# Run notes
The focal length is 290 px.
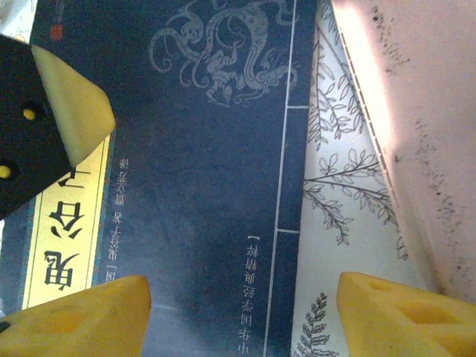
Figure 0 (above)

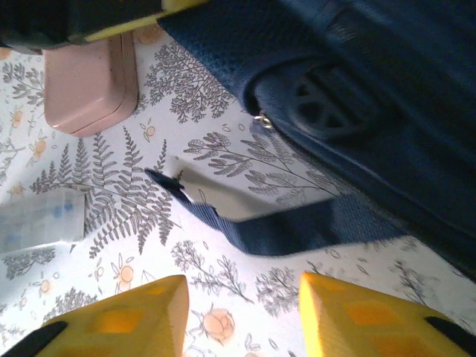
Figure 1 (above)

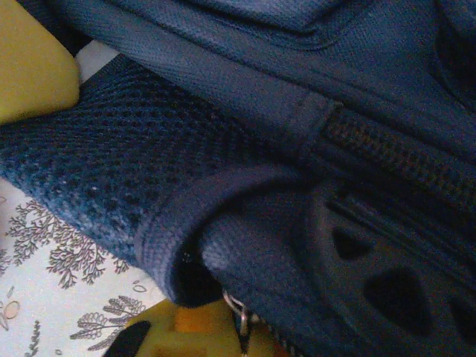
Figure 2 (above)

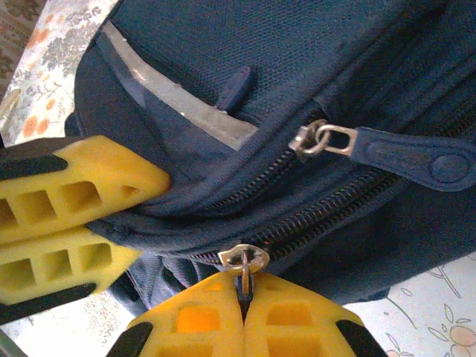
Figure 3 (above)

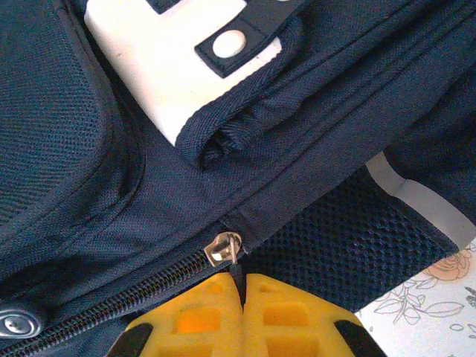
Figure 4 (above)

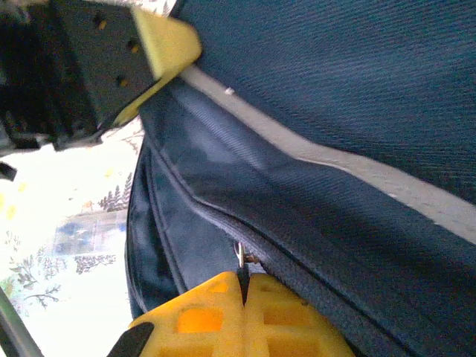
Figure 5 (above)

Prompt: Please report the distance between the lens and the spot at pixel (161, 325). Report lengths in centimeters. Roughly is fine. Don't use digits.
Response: Six centimetres.

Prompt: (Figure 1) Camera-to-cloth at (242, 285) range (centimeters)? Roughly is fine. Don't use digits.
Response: Sixteen centimetres.

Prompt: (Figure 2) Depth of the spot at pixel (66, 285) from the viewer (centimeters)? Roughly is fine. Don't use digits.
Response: Thirteen centimetres.

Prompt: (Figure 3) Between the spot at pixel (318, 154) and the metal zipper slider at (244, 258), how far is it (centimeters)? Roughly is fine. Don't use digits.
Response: Four centimetres.

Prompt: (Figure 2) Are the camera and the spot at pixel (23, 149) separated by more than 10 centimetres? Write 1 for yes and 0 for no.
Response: 0

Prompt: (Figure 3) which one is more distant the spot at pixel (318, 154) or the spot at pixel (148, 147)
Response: The spot at pixel (148, 147).

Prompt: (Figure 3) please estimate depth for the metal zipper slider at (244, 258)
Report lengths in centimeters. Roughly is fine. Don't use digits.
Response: Eight centimetres.

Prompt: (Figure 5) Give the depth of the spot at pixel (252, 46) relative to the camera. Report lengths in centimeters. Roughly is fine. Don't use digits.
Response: Fourteen centimetres.

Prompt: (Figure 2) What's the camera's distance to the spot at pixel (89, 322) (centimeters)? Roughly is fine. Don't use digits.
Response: Twelve centimetres.

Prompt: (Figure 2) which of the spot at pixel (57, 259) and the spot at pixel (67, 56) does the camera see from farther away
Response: The spot at pixel (57, 259).

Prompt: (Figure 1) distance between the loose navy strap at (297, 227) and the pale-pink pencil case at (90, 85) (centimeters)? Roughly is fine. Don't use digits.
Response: Seventeen centimetres.

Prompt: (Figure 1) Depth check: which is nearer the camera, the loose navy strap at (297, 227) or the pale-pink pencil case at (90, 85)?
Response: The loose navy strap.

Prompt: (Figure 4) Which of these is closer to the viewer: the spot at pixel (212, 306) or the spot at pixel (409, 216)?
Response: The spot at pixel (212, 306).

